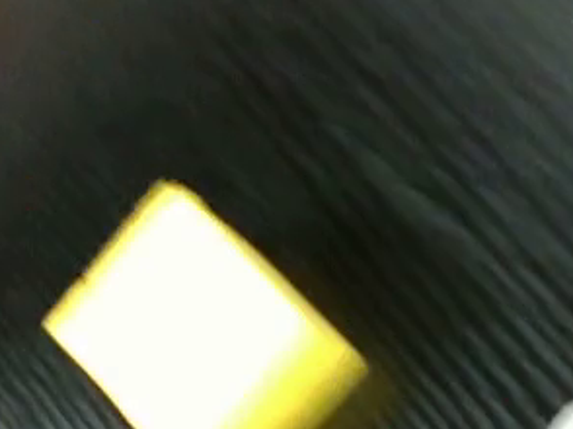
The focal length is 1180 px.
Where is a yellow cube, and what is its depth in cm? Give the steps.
Location: (221, 365)
Edge pixels: (126, 416), (273, 269)
Size in the image = √((273 − 126)² + (416 − 269)²) = 208 px
Physical size ≈ 3.7 cm
Depth = focal length × physical size / size in the image = 1180 × 3.7 / 208 = 21.0 cm
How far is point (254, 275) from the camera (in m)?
0.207
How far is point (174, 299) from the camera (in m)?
0.211
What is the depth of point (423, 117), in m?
0.235
